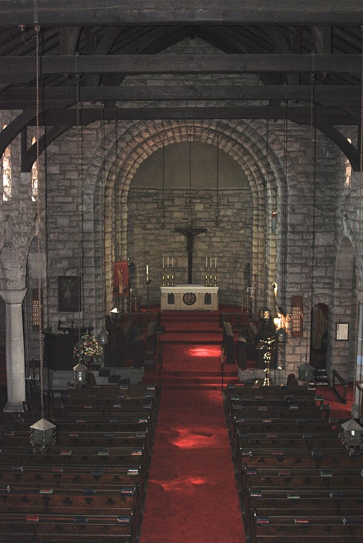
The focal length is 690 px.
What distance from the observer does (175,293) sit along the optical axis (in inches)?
996

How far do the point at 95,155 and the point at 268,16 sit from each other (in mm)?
12498

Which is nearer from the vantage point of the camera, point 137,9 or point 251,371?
point 137,9

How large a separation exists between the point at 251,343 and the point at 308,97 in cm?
1014

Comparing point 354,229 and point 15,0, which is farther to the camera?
point 354,229

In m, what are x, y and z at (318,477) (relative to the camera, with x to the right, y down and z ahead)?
(2.11, 3.17, 10.58)

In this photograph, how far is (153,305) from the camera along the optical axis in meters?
28.0

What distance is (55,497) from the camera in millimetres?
9641

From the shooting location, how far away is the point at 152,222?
27.8m

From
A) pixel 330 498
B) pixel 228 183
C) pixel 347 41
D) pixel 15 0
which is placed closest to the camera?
pixel 15 0

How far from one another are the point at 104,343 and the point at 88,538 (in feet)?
19.7

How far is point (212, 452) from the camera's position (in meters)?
14.5

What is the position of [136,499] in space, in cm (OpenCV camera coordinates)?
(-69, 349, 1055)

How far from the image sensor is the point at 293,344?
65.5 feet

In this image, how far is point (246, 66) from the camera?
9.87 meters

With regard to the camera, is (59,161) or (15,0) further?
(59,161)

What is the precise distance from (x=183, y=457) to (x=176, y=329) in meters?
9.47

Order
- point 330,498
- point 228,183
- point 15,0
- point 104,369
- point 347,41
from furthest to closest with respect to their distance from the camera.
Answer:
point 228,183 → point 104,369 → point 347,41 → point 330,498 → point 15,0

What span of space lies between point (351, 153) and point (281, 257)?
4735 mm

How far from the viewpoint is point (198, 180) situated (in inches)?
1104

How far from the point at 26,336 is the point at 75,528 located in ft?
36.4

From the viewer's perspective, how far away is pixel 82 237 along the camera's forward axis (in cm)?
1956

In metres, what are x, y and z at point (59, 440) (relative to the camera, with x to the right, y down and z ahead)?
(-2.24, 3.09, 12.59)
